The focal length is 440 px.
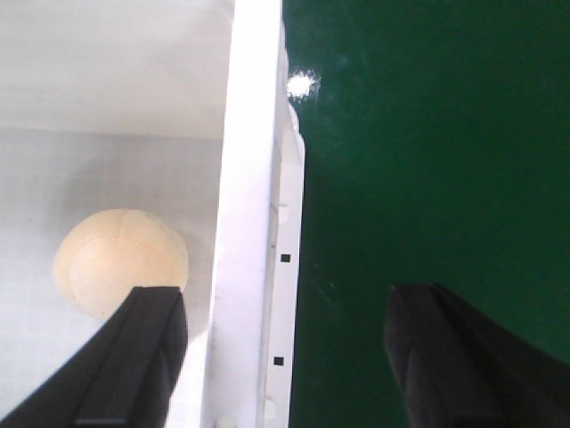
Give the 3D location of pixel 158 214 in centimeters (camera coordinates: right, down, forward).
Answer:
(-9.8, 1.1, 34.3)

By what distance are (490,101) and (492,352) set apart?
313 millimetres

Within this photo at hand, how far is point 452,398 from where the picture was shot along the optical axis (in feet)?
0.24

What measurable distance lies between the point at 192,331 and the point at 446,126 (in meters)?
0.25

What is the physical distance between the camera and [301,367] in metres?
0.34

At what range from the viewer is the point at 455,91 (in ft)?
1.16

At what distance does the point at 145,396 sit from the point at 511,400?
0.199ft

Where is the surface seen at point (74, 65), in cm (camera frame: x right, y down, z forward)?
(-11.2, -7.1, 23.7)

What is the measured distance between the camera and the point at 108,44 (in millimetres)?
211

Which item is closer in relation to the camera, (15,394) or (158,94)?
(158,94)

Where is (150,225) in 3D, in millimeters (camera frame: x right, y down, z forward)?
(-89, 17, 294)

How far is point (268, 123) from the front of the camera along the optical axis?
0.436 ft

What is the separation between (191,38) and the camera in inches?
7.55

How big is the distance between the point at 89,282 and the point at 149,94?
12.4cm

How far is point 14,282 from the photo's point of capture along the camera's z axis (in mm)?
347

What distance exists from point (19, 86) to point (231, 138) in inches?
8.22

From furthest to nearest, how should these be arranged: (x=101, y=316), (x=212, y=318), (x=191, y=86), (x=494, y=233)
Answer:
(x=494, y=233) > (x=101, y=316) > (x=191, y=86) > (x=212, y=318)

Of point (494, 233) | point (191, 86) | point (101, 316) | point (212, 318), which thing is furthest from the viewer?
point (494, 233)

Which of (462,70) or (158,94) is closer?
(158,94)

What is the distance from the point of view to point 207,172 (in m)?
0.34

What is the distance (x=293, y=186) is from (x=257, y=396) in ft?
0.75

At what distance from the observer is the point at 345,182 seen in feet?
1.16

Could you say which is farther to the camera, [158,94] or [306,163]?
[306,163]
